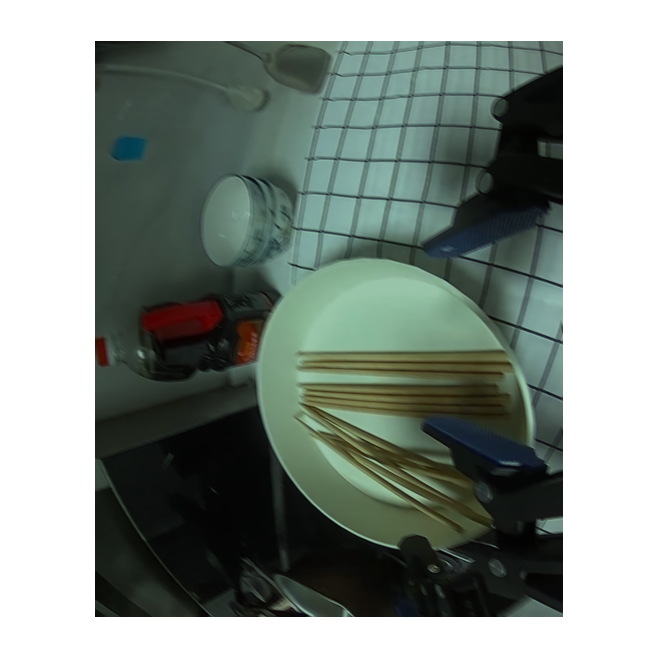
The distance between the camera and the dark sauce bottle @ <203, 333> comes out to three hundred ten millimetres.
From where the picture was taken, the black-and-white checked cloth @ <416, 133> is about two hundred thirty-six millimetres away.
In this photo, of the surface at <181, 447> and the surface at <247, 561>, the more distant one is the surface at <247, 561>.
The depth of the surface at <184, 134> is two hundred seventy-eight millimetres.
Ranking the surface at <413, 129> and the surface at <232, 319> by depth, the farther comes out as the surface at <232, 319>.
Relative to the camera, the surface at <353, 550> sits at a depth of two hundred eighty-two millimetres.
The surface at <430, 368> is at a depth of two hundred thirty-five millimetres.
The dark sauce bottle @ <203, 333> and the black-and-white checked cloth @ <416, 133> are three hundred twenty-eight millimetres apart.
